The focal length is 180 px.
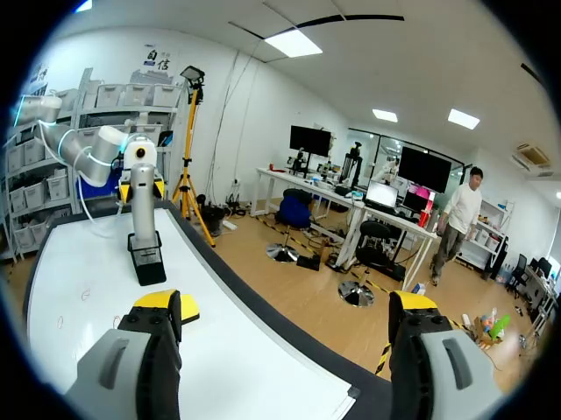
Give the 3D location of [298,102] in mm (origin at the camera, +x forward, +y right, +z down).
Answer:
(3411, 284, -2369)

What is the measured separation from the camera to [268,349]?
25.7 centimetres

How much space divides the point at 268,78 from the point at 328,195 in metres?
2.489

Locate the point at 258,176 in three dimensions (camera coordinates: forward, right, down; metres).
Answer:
(2.576, -0.383, -0.541)

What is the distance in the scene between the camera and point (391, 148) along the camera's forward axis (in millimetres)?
4741

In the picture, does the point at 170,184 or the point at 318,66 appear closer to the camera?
the point at 170,184

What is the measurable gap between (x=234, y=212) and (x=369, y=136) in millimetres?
4793

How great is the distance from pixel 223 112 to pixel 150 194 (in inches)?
104.84

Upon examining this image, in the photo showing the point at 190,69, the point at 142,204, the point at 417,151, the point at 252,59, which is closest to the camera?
the point at 142,204

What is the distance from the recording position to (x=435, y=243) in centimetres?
323.2

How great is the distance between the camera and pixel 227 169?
9.269ft

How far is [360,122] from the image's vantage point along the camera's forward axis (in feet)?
16.675

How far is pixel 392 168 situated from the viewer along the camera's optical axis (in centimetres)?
238.0

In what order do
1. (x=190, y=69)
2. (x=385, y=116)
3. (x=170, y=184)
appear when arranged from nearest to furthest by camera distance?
1. (x=190, y=69)
2. (x=170, y=184)
3. (x=385, y=116)

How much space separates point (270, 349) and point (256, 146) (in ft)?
10.542

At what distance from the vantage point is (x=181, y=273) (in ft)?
1.253

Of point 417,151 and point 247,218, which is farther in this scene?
point 247,218

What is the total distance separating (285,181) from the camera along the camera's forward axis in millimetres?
2205

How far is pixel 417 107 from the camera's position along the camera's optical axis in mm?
2413

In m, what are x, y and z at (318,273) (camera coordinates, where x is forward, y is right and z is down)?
(1.796, 0.341, 0.603)

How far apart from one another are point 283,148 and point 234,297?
3584 millimetres

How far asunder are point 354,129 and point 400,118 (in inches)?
79.28

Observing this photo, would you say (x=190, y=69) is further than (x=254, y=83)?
No
